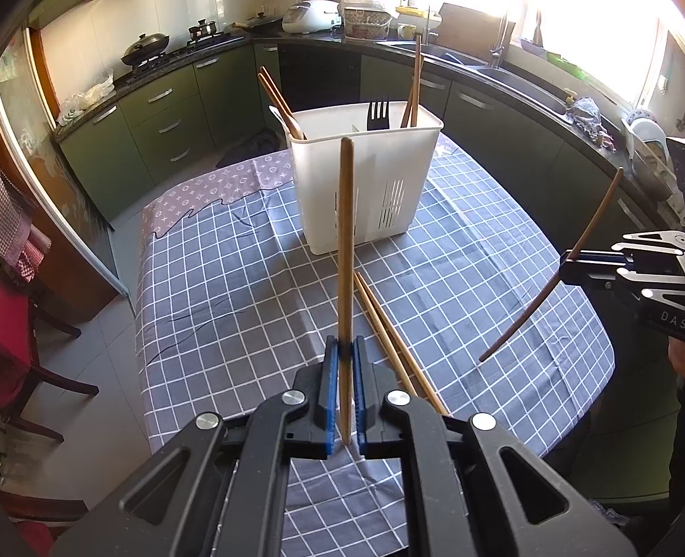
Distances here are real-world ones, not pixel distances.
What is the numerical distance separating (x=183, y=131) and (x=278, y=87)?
0.633 metres

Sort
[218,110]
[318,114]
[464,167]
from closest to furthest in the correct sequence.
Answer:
[318,114] < [464,167] < [218,110]

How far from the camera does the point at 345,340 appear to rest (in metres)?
0.120

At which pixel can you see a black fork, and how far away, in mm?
(378, 113), 246 mm

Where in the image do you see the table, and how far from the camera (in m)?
[212, 298], 0.295 m

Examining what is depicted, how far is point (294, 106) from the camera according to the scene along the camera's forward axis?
1.344 meters

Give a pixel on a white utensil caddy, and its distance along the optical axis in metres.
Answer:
[368, 187], 0.256 metres

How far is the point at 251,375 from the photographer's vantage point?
25.1 cm

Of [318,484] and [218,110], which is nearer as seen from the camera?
[318,484]

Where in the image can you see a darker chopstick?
[597, 217]

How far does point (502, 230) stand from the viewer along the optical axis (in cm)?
36.0

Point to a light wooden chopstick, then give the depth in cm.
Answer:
(346, 236), 11.1 cm

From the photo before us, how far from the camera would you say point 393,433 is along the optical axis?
6.9 centimetres

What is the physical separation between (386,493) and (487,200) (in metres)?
0.431

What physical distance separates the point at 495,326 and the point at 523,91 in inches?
43.77

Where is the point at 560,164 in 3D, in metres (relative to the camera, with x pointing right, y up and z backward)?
(0.642, 0.334, -0.564)

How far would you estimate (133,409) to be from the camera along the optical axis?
80.0 cm

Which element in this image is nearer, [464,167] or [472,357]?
[472,357]

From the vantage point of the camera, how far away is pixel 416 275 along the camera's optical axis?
31.5cm

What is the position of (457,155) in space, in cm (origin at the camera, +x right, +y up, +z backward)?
(22.5, 24.1, -46.3)

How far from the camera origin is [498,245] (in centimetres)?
34.3

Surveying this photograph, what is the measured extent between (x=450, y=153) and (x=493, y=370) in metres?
0.406
